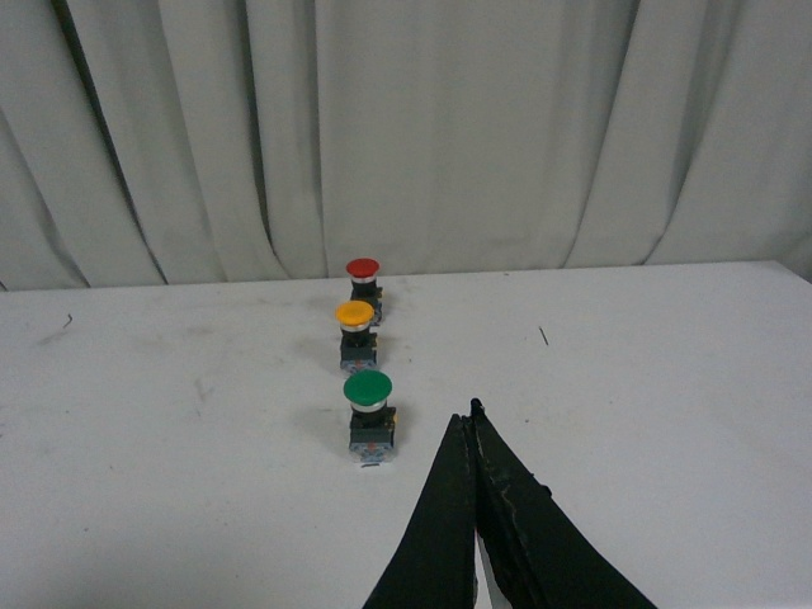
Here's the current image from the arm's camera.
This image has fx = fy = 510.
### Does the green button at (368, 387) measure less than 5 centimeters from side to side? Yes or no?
Yes

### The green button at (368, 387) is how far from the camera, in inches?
The green button at (368, 387) sits about 15.5 inches away.

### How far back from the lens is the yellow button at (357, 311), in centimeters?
Roughly 48.9 centimeters from the viewpoint.

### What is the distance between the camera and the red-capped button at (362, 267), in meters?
0.572 meters.

